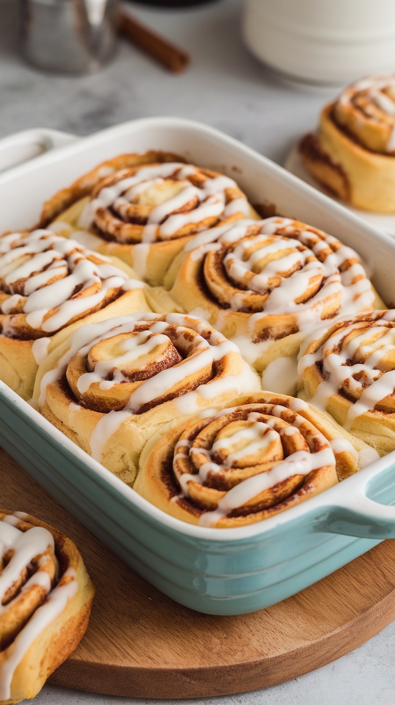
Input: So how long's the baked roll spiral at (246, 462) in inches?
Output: about 3.5 in
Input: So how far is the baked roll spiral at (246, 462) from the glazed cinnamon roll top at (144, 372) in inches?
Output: about 2.4 in
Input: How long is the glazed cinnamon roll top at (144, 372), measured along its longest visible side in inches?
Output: about 3.1 in
